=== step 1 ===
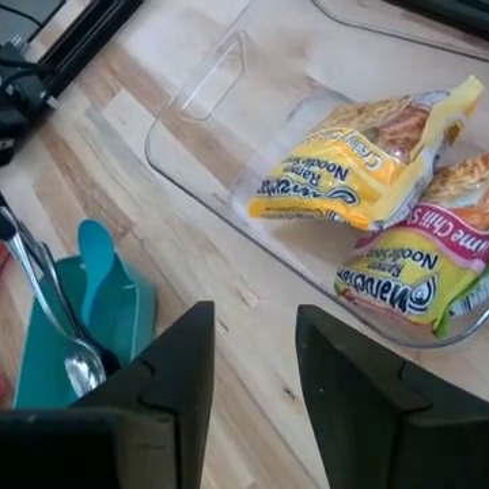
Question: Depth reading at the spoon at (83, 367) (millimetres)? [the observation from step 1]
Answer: 389

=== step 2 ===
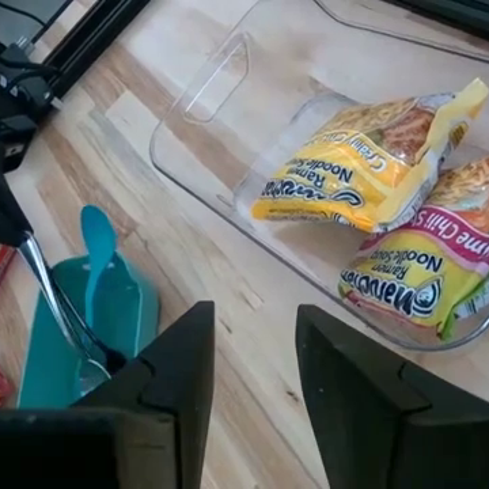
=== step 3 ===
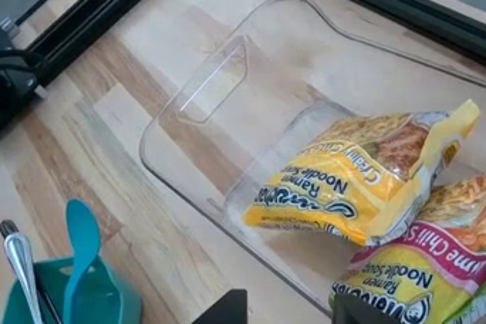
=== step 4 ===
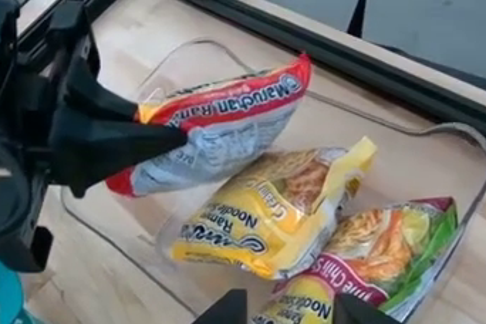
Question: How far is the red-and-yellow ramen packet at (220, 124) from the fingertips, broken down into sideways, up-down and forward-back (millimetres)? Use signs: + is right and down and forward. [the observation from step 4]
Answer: [-29, -16, +204]

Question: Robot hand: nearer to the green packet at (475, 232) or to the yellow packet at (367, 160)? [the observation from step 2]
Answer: green packet

